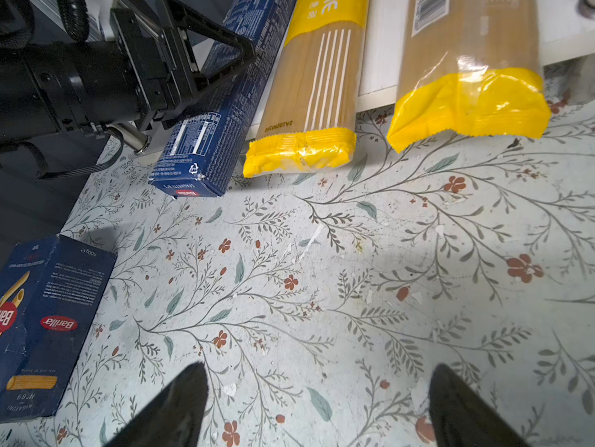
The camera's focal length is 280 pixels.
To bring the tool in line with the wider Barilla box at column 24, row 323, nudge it left.
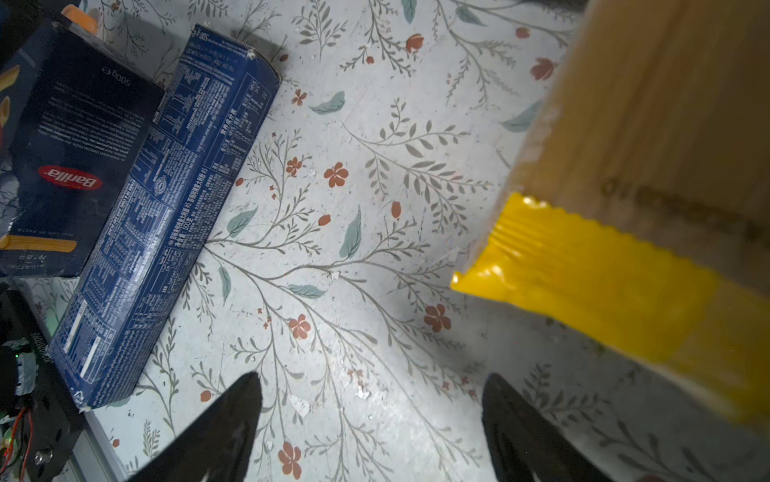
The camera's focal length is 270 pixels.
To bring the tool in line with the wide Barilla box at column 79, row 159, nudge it left.
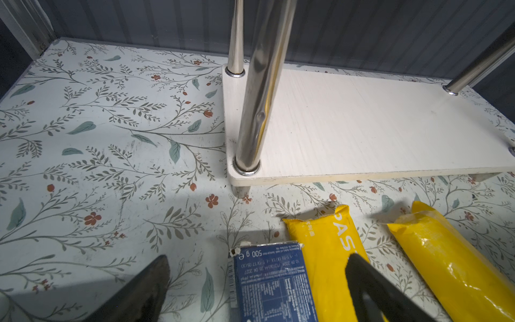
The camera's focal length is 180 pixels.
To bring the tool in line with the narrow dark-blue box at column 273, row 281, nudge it right.
